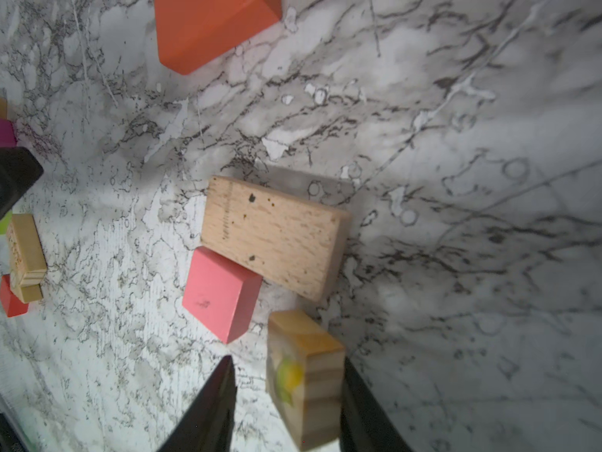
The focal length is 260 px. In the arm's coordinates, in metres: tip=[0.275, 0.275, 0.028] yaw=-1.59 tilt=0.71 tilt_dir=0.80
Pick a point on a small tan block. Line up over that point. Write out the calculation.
Small tan block: pixel (304, 378)
Where the gripper would land: (283, 371)
Offset right in the image ≈ 0.015 m
Offset up in the image ≈ 0.008 m (measured parallel to the ground, though from here the point appears below the landing spot)
Image right, in the arm's axes = (cos(yaw), sin(yaw)) = (cos(-1.59), sin(-1.59)) = (-0.019, -1.000)
Image up, in the arm's axes = (-sin(yaw), cos(yaw)) = (1.000, -0.019)
Move = offset right * image right + offset up * image up = 0.015 * (-0.019, -1.000) + 0.008 * (1.000, -0.019) = (0.008, -0.015) m
New position = tip + move = (0.275, 0.275) + (0.008, -0.015) = (0.283, 0.260) m
Distance to move = sqrt(0.008^2 + (-0.015)^2) = 0.017 m
Lined up before moving (within 0.02 m)? 0.017 < 0.02, so yes
